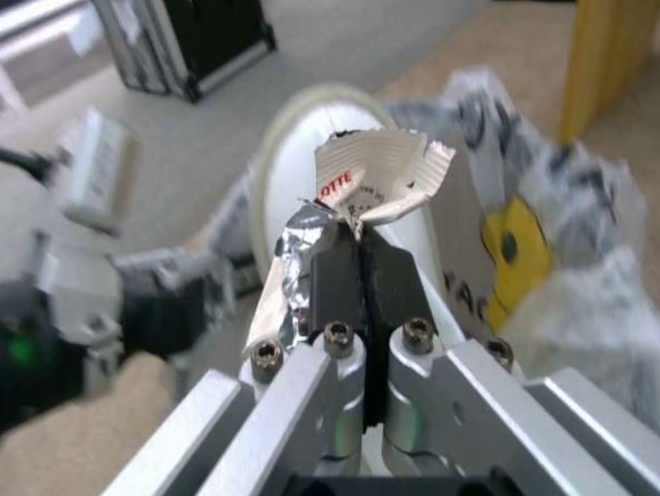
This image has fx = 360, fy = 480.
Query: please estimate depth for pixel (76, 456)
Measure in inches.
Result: Approx. 22.9 in.
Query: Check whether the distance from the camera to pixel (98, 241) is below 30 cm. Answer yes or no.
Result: Yes.
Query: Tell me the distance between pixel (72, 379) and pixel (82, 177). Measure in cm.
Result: Approx. 5.5 cm.
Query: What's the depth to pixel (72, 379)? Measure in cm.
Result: Approx. 12.1 cm.
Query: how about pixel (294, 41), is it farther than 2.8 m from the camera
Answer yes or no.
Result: No.
